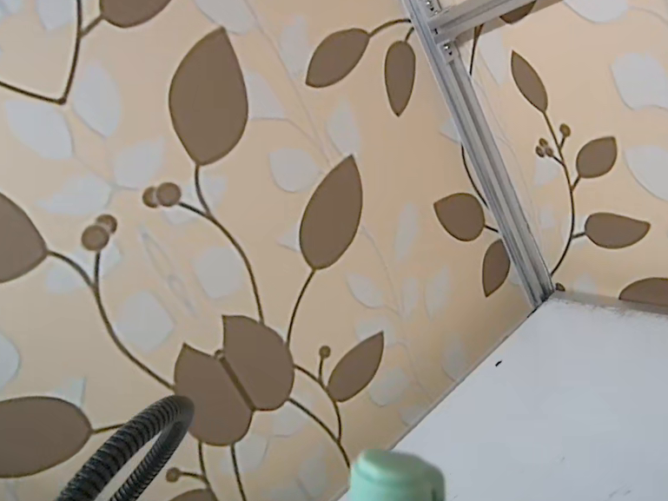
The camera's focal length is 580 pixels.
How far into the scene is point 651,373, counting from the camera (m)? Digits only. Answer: 0.630
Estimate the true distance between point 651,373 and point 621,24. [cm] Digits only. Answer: 36.2
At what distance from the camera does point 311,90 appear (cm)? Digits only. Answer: 78.3
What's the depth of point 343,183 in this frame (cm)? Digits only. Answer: 80.8
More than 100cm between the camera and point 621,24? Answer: No
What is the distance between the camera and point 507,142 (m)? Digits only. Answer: 0.849
